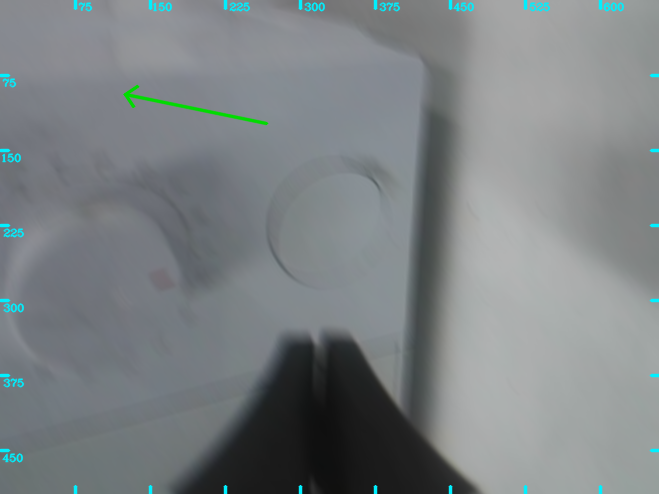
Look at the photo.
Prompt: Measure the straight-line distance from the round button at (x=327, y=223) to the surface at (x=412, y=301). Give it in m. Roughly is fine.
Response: They're about 0.07 m apart.

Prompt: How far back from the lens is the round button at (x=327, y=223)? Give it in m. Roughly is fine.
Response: Maybe 0.18 m.

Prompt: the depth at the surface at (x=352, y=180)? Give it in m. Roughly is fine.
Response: 0.18 m or so.

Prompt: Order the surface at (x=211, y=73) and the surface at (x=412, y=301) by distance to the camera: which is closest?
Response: The surface at (x=211, y=73) is nearer.

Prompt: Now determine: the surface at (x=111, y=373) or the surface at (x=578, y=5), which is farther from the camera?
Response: It's the surface at (x=111, y=373).

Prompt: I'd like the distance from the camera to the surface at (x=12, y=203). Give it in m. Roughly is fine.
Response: I'd estimate 0.14 m.

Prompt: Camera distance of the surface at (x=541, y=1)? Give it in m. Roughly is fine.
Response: Approximately 0.16 m.

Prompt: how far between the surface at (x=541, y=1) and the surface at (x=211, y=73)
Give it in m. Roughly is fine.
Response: Estimated: 0.08 m.

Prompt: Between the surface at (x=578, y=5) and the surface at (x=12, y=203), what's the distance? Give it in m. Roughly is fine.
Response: They're about 0.14 m apart.

